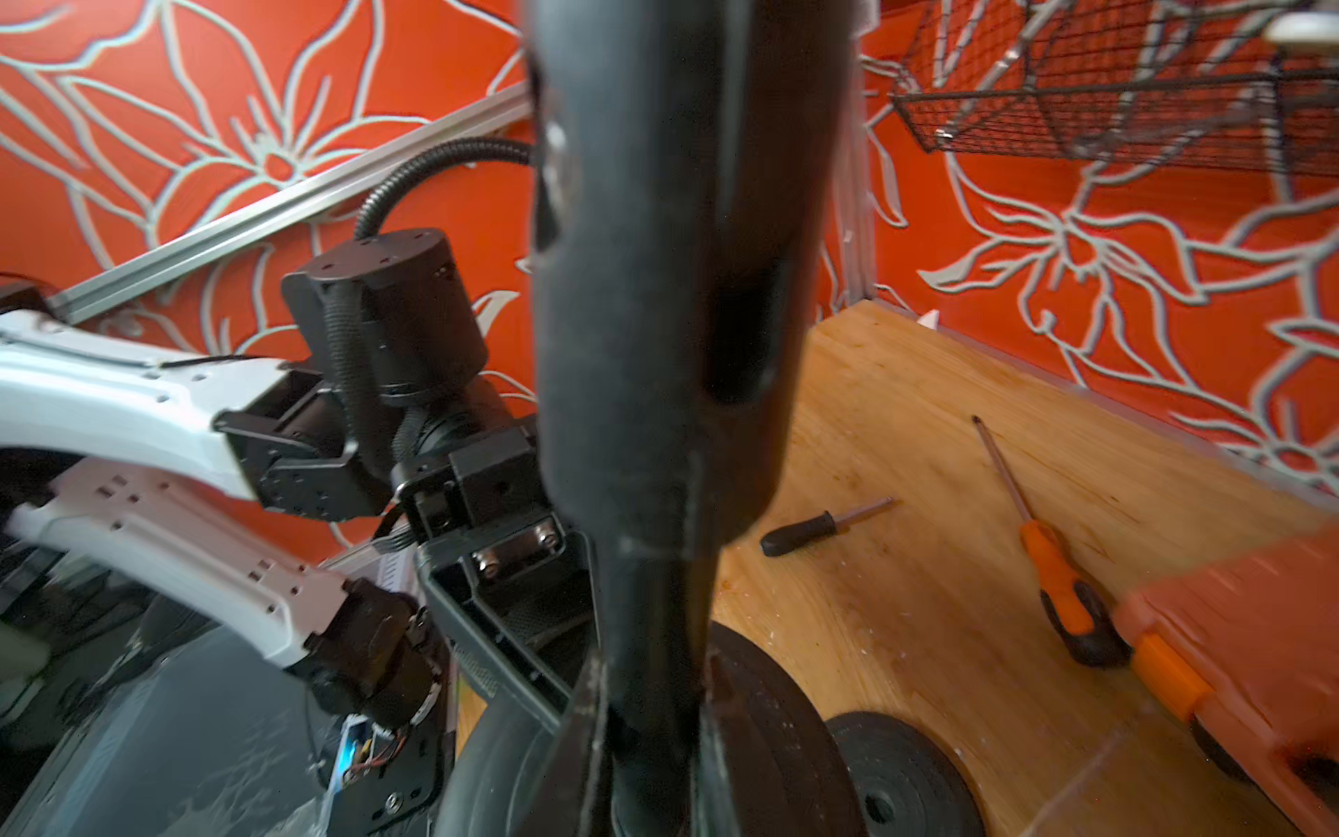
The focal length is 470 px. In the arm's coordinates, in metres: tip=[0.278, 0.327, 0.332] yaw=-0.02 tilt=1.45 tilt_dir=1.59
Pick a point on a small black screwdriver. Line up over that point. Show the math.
Small black screwdriver: pixel (826, 524)
Spot straight below the gripper: below the picture
Error right in the picture ~ 0.085 m
Error up in the picture ~ 0.282 m
Picture right, in the arm's axes = (cos(yaw), sin(yaw)) = (cos(-0.02), sin(-0.02)) = (1.000, -0.020)
Picture up, in the arm's axes = (-sin(yaw), cos(yaw)) = (0.020, 1.000)
Move = error right * picture right + error up * picture up = 0.085 * (1.000, -0.020) + 0.282 * (0.020, 1.000) = (0.091, 0.280) m
Target = tip + move = (0.278, 0.327) + (0.091, 0.280) = (0.369, 0.607) m
Length of the move = sqrt(0.091**2 + 0.280**2) = 0.294 m
Lined up before moving (within 0.02 m)? 0.294 >= 0.02, so no
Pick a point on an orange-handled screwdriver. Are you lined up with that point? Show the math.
Orange-handled screwdriver: pixel (1049, 565)
Spot straight below the gripper: below the picture
Error right in the picture ~ 0.231 m
Error up in the picture ~ 0.191 m
Picture right, in the arm's axes = (cos(yaw), sin(yaw)) = (cos(-0.02), sin(-0.02)) = (1.000, -0.020)
Picture up, in the arm's axes = (-sin(yaw), cos(yaw)) = (0.020, 1.000)
Move = error right * picture right + error up * picture up = 0.231 * (1.000, -0.020) + 0.191 * (0.020, 1.000) = (0.235, 0.186) m
Target = tip + move = (0.278, 0.327) + (0.235, 0.186) = (0.513, 0.513) m
Length of the move = sqrt(0.235**2 + 0.186**2) = 0.300 m
Lined up (within 0.02 m)? 0.300 >= 0.02, so no
